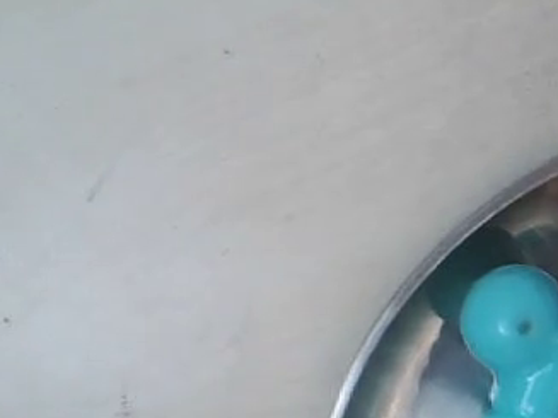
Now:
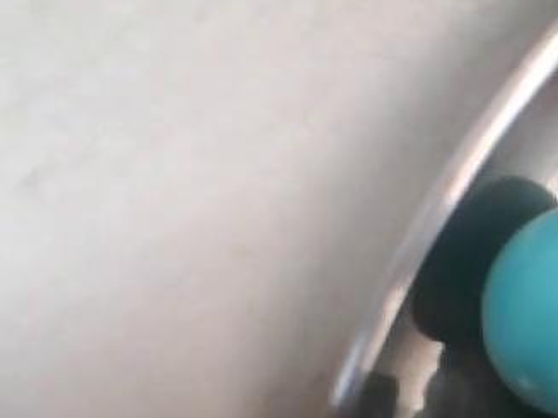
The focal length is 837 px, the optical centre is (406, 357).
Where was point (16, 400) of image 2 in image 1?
[253, 308]
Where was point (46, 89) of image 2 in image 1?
[300, 183]
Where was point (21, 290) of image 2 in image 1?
[268, 262]
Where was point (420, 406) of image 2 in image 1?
[428, 359]
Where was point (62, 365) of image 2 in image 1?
[275, 299]
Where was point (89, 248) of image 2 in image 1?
[300, 251]
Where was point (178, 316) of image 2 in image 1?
[328, 289]
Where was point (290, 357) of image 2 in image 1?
[374, 322]
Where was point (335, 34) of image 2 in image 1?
[426, 181]
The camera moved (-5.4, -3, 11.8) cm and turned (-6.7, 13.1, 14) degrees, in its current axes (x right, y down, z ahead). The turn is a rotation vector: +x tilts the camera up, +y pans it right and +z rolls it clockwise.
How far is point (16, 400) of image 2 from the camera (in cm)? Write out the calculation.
Match in image 1: (253, 308)
Lens distortion: small
Corrected for the turn = (253, 308) rotated by (6.7, -13.1, -14) degrees = (21, 269)
Shift in y = 269 - 400 = -131 px
Pixels from centre = 269 - 357 = -88 px
Depth = (focal length · move down - pixels from centre · move ahead) / shift = (837 · (-3) - (-88) · 11.8) / (-131) = (-2511 - (-1038.4)) / (-131) = -1472.6 / (-131) = 11.2 cm
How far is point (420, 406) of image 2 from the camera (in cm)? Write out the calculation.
Match in image 1: (428, 359)
Lens distortion: small
Corrected for the turn = (428, 359) rotated by (6.7, -13.1, -14) degrees = (223, 279)
Shift in x = 223 - 420 = -197 px
Pixels from centre = 223 - 406 = -183 px
Depth = (focal length · move right - pixels from centre · move ahead) / shift = (837 · (-5.4) - (-183) · 11.8) / (-197) = (-4519.8 - (-2159.4)) / (-197) = -2360.4 / (-197) = 12.0 cm
